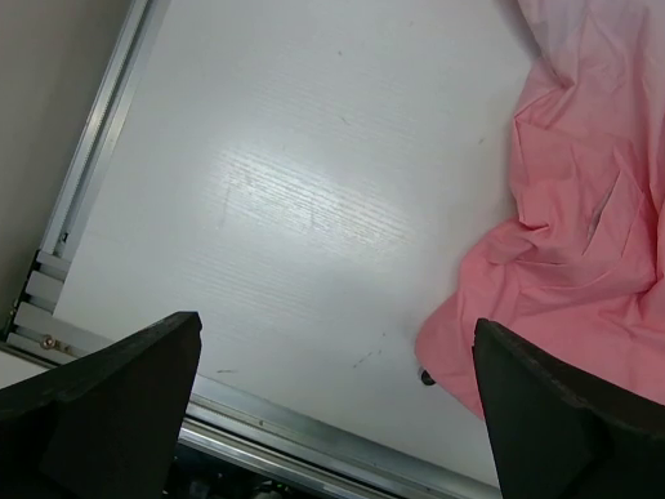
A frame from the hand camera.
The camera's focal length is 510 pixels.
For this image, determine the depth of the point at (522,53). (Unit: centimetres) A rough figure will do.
Looks like 43 centimetres.
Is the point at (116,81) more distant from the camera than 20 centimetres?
yes
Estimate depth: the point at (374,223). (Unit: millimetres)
Estimated at 428 millimetres.
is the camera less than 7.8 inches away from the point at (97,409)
yes
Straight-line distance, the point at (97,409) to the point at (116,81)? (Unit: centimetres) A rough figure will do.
Best guess: 42 centimetres.
